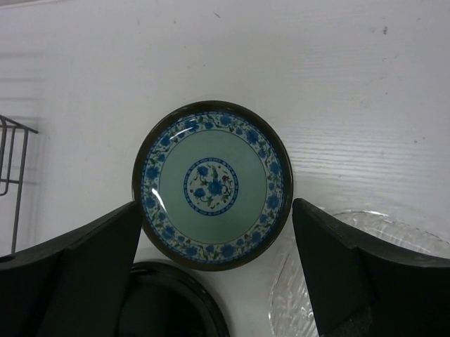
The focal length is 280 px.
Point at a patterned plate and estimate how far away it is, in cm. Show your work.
Position in the image: (213, 171)
Edge pixels: (190, 105), (236, 266)
Size in pixels = √((236 − 190)² + (266 − 105)²) = 167 px
True size ≈ 14.9 cm
Distance from the camera = focal length × true size ÷ size in pixels = 280 × 14.9 ÷ 167 = 25.0 cm
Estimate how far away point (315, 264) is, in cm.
11.2
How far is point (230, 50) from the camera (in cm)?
26.3
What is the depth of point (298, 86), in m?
0.24
